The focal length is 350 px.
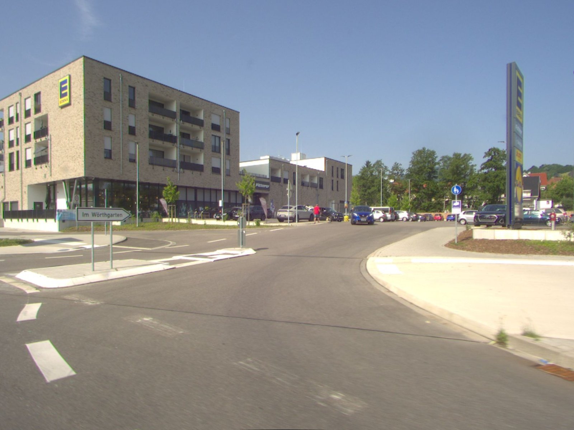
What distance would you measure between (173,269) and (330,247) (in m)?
8.56

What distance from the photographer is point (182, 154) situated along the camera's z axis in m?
50.3

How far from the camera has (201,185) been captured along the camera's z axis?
164ft

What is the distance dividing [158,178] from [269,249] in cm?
3109

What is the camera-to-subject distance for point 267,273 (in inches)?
423

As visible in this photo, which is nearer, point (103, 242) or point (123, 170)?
point (103, 242)

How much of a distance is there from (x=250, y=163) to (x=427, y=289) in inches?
2359

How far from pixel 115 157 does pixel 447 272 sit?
38812mm

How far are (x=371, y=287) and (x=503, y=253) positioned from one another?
850 centimetres

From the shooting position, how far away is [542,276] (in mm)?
8867

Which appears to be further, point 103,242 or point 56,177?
point 56,177

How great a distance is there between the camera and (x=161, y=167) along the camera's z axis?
146 ft

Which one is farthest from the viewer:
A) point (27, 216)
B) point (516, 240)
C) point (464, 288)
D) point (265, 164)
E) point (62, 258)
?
point (265, 164)

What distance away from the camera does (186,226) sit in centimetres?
3456

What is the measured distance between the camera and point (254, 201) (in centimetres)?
6483

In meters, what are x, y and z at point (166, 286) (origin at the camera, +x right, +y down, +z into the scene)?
(-2.97, 1.70, 8.60)

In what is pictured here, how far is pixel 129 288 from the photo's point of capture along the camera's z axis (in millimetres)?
8393

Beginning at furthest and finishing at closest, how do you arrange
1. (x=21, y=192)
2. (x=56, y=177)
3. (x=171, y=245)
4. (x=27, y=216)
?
(x=21, y=192) > (x=56, y=177) > (x=27, y=216) > (x=171, y=245)

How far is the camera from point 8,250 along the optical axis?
17.4m

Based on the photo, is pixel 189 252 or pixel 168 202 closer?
pixel 189 252

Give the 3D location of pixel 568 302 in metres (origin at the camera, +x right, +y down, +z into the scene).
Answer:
(4.93, 1.49, 6.22)

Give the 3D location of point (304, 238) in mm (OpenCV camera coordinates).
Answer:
(1118, 1402, 22257)

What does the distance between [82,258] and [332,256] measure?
35.4 feet
